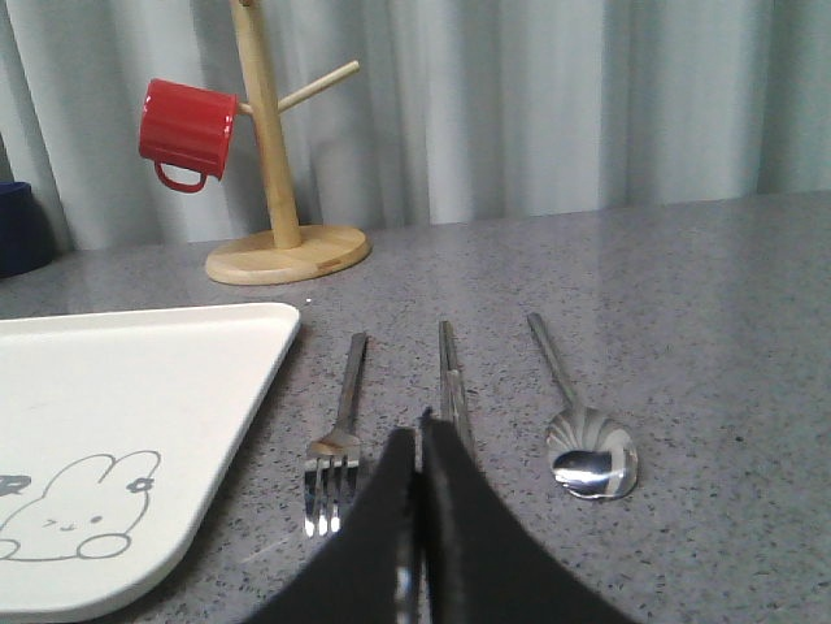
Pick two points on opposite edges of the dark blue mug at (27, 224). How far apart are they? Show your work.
True size ≈ 8.5 cm
Edges: (27, 183), (27, 271)
Size in the image = 271 - 183 = 88 px
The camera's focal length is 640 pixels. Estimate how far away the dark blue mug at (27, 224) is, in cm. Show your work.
Distance from the camera = focal length × true size / size in the image = 640 × 8.5 / 88 = 61.8 cm
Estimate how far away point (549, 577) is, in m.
0.068
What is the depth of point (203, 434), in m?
0.321
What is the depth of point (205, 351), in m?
0.414
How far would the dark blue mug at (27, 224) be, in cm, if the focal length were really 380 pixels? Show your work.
Distance from the camera = focal length × true size / size in the image = 380 × 8.5 / 88 = 36.7 cm
